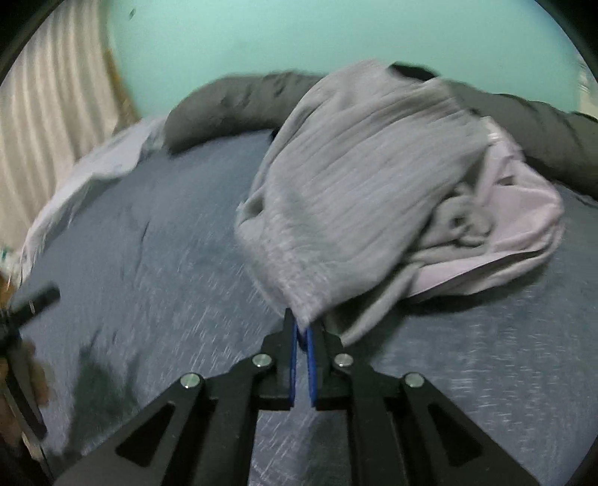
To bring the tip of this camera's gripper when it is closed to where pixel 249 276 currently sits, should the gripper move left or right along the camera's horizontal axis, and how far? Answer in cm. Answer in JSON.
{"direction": "left", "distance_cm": 6.0}

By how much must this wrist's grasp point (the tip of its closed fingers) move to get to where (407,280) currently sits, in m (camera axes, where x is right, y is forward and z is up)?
(0.084, 0.035, 0.019)

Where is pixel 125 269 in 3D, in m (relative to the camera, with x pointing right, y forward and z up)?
(-0.313, 0.332, -0.022)

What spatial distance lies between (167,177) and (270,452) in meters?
0.727

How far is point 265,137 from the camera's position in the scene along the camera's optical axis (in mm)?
621

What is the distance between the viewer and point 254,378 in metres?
0.072

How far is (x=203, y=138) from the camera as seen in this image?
2.321 ft

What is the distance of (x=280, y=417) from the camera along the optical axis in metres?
0.165

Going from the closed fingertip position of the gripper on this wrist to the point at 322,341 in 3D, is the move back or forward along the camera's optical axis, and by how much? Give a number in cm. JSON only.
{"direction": "back", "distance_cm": 3.3}

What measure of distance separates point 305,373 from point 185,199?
1.444 ft

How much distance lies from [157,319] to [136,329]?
0.041 meters

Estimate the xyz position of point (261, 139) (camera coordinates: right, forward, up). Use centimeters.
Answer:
(-11.0, 62.2, 35.4)

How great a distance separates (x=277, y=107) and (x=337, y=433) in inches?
29.29

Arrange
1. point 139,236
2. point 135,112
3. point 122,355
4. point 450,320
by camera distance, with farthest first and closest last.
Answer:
point 135,112, point 139,236, point 122,355, point 450,320

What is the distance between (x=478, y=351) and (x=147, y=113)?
6.633 feet

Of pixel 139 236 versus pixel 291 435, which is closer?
pixel 291 435

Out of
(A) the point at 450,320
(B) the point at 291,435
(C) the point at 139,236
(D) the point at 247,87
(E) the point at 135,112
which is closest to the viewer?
(B) the point at 291,435

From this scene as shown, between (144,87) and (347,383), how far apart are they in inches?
75.82

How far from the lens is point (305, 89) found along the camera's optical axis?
0.562 metres

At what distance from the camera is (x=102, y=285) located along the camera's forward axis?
1.032ft

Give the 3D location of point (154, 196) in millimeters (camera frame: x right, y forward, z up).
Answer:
(-389, 522, 165)

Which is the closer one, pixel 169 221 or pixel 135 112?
pixel 169 221

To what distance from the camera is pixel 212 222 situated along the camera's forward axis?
372mm

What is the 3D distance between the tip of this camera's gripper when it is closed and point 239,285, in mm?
158

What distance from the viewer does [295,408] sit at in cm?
16.9

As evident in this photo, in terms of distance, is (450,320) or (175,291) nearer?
(450,320)

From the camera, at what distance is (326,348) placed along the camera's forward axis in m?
0.092
